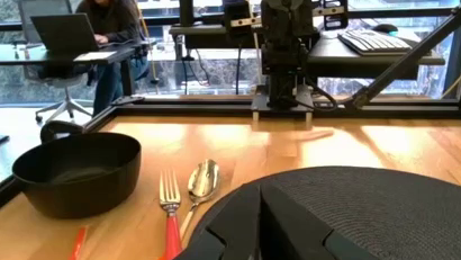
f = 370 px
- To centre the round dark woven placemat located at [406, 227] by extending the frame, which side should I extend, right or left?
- Right
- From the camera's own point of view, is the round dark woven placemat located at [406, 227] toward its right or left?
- Right
